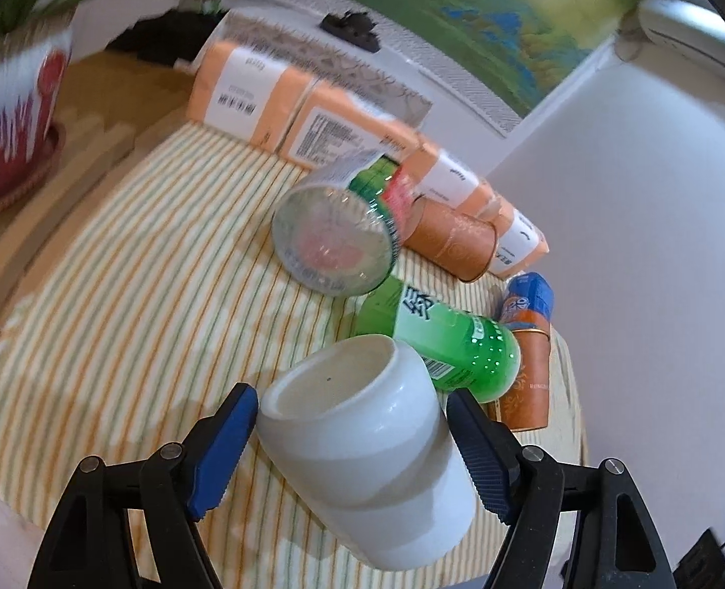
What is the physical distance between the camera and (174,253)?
0.176 m

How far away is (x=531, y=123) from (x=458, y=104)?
444 millimetres

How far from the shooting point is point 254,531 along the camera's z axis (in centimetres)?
12.0

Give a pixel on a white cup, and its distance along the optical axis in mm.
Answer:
(366, 455), 87 mm

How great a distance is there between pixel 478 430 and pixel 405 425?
0.94 inches

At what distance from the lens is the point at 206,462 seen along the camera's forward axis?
0.069 metres

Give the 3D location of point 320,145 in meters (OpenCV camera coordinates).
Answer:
(-0.039, -0.143, 0.272)

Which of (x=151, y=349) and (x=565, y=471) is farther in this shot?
(x=151, y=349)

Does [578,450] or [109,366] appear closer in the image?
[109,366]

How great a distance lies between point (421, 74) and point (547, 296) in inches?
58.34

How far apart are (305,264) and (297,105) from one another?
0.157 meters

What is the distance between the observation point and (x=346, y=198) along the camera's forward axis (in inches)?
6.53

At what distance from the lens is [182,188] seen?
8.03 inches

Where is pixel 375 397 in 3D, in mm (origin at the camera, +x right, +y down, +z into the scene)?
(4, 32, 93)

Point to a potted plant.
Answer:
[3,127]

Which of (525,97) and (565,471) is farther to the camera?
(525,97)

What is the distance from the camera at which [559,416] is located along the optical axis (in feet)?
1.073

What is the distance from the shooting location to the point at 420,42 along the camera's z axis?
3.727 feet

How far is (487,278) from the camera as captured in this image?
38.9 centimetres
